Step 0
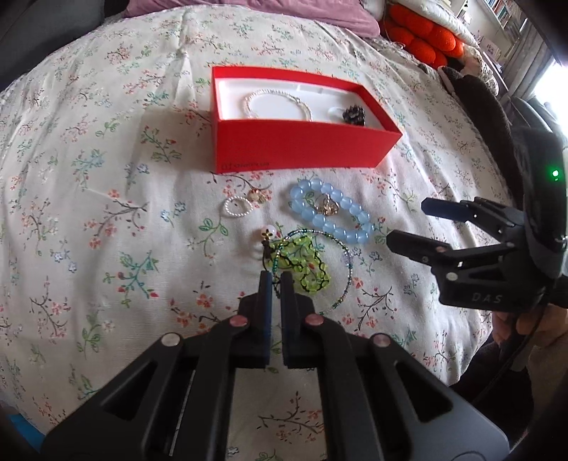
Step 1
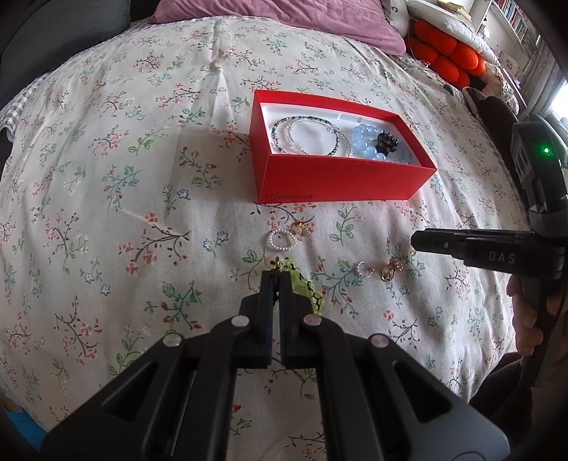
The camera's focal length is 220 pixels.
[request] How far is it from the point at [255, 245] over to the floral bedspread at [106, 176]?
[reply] 163 millimetres
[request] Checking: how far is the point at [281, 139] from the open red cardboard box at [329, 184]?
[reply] 56 millimetres
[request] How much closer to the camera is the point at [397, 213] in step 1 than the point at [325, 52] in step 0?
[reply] 121 millimetres
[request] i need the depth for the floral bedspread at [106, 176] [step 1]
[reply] 164 millimetres
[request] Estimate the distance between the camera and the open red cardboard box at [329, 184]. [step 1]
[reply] 175 millimetres
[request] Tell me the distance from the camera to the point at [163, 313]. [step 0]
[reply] 121 millimetres
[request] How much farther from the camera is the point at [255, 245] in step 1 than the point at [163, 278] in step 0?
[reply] 38 millimetres
